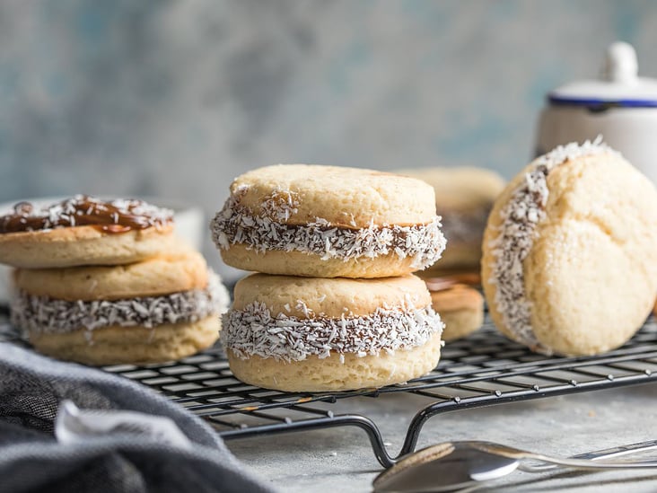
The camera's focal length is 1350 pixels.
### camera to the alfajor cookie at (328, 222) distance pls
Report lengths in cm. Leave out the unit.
37.4

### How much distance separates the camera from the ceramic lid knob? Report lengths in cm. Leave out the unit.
49.2

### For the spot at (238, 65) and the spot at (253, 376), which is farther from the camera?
spot at (238, 65)

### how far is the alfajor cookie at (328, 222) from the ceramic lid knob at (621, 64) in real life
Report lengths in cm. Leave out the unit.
17.0

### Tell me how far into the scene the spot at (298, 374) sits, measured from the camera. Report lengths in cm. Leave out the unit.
38.1

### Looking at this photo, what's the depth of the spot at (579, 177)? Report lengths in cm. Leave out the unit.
43.7

